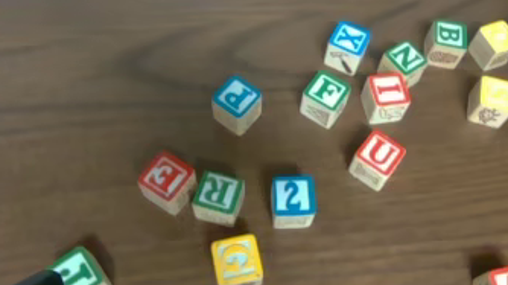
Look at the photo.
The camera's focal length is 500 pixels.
If this photo were cropped to just its left half, would most of the yellow block at (x=498, y=32) survive the crop?
=> No.
Does a tool sliding straight from the yellow block at (x=498, y=32) to the red-edged block at (x=166, y=183) move toward the image's right edge?
=> No.
Does the red-edged block at (x=166, y=183) come after or before the image centre in a right-to-left scan?
=> After.
